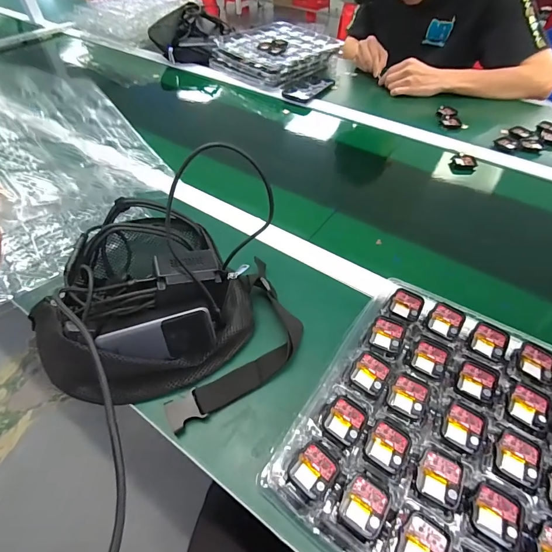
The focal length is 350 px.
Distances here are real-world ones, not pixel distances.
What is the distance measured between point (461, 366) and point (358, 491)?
17.7 centimetres

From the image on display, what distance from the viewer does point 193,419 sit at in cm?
39.4

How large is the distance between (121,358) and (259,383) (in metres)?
0.162

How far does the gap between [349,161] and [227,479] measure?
117.7 cm

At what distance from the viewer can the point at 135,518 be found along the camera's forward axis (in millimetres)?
915

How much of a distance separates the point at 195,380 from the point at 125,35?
3.793 ft

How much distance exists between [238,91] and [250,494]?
3.290 ft

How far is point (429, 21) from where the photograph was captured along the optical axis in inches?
40.07

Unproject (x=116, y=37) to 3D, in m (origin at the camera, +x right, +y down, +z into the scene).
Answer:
(-0.494, -0.736, 1.079)

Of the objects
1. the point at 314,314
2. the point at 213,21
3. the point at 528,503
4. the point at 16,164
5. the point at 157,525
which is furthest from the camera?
the point at 213,21

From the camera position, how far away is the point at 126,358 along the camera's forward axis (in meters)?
0.403

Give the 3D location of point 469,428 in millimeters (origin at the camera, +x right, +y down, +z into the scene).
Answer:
(190, 149, 343)

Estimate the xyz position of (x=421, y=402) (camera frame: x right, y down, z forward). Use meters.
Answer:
(0.149, 0.130, 0.359)

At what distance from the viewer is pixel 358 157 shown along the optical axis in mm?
1282

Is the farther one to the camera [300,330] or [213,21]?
[213,21]

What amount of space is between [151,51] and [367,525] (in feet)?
4.357

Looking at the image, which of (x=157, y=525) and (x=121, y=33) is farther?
(x=121, y=33)

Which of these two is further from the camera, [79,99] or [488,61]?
[488,61]

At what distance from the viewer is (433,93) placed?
0.895 m

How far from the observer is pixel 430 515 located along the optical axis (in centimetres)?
30.1

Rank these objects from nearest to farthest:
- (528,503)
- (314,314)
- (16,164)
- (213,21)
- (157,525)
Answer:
(528,503) → (16,164) → (314,314) → (157,525) → (213,21)

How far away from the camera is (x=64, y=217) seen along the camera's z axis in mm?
585

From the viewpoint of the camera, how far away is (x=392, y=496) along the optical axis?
315 millimetres
